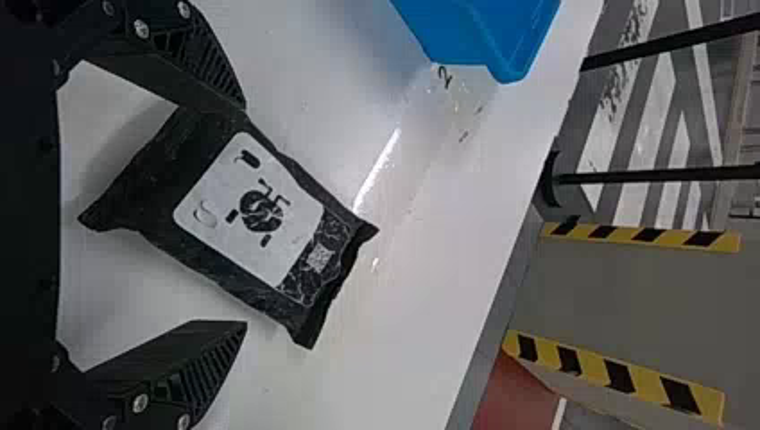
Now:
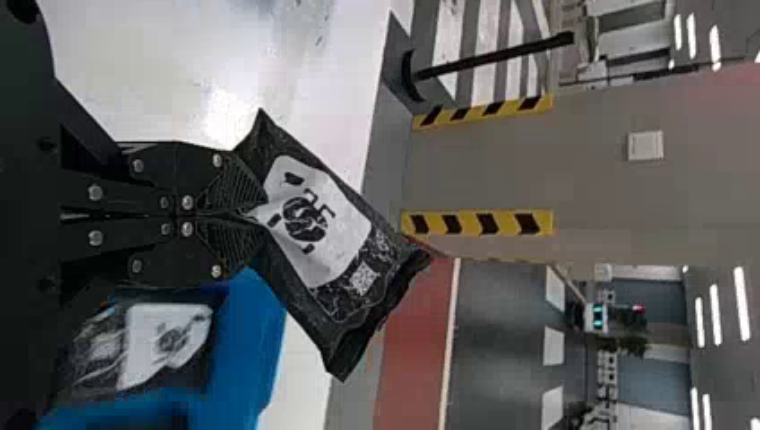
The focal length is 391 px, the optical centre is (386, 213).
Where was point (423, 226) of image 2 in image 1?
[531, 352]
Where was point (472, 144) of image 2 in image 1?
[613, 271]
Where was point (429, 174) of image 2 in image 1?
[551, 293]
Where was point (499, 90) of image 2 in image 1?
[649, 210]
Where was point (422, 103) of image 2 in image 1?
[556, 209]
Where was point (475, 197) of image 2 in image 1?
[607, 338]
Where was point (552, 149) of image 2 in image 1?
[733, 307]
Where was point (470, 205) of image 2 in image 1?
[595, 344]
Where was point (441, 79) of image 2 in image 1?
[584, 188]
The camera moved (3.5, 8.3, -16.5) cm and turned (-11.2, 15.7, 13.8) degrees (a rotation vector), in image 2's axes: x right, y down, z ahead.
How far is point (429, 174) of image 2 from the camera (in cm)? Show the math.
In image 1: (551, 293)
Lens distortion: small
Corrected for the turn = (551, 293) rotated by (11.2, -15.7, -13.8) degrees = (439, 187)
Parallax in y = 187 - 174 = 13 px
Pixels from centre = 187 - 213 = -26 px
Depth = (focal length * move down - pixels from centre * move ahead) / parallax = (391 * 8.3 - (-26) * (-16.5)) / 13 = (3245.3 - 429) / 13 = 2816.3 / 13 = 216.6 cm
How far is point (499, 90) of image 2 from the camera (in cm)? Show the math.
In image 1: (649, 210)
Lens distortion: small
Corrected for the turn = (649, 210) rotated by (11.2, -15.7, -13.8) degrees = (505, 93)
Parallax in x = 505 - 499 = 6 px, too small to triangulate
Estimated depth ~ 393.9 cm
